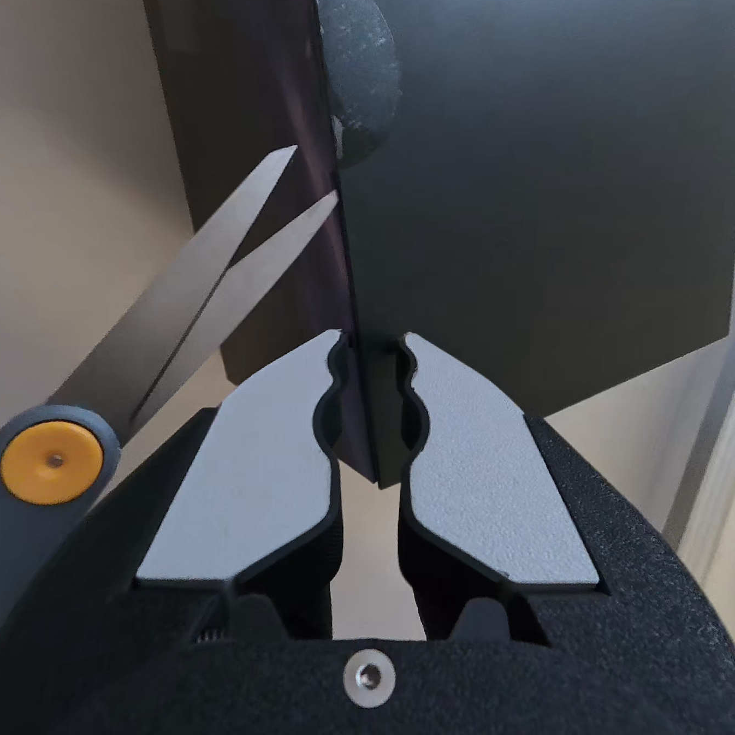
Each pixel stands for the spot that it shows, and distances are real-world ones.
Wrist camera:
### Could you work out the distance between the point at x=348, y=391 and the point at x=277, y=384?
Approx. 5.3 centimetres

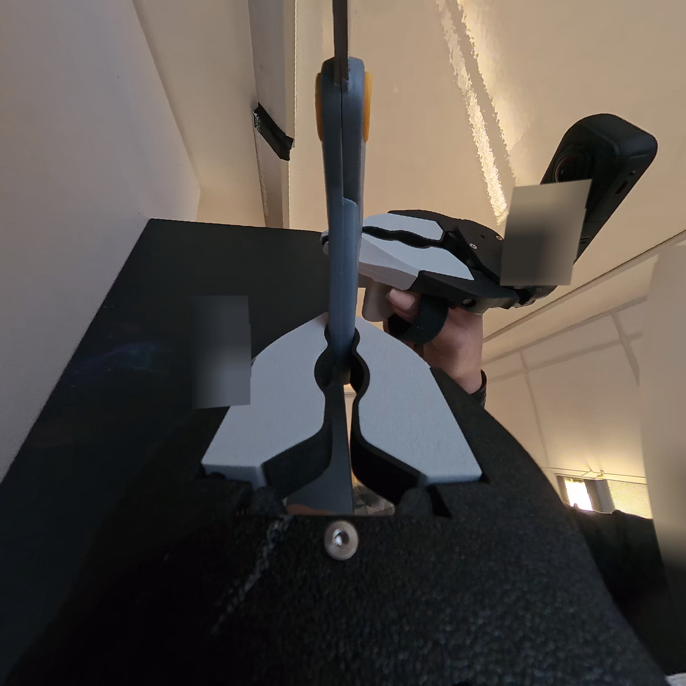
### Could you work out the distance between the point at x=73, y=432 and the point at x=395, y=299?
Approx. 28.4 centimetres

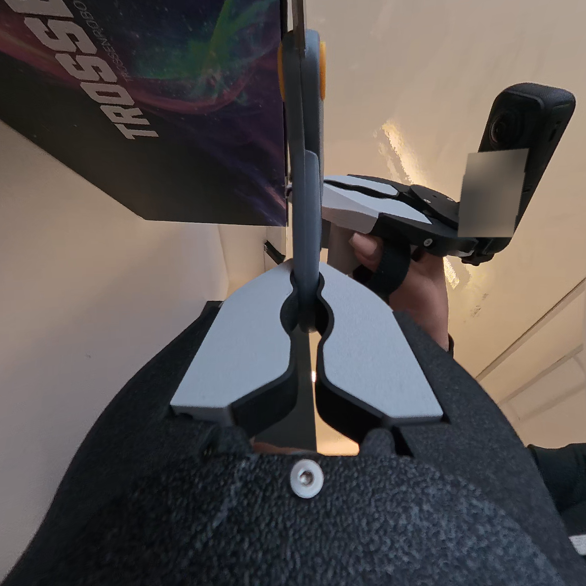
### Could you work out the distance between the point at x=560, y=259 and the point at x=375, y=329?
Approx. 126.8 centimetres

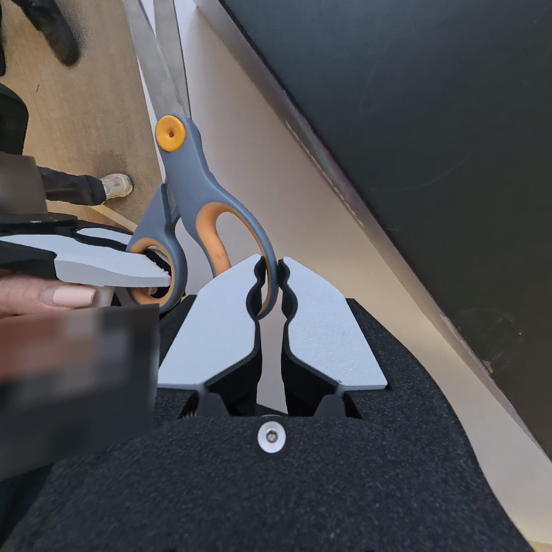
### Could you work out the distance between the point at x=126, y=155 and the point at x=279, y=22?
Approx. 132.2 centimetres

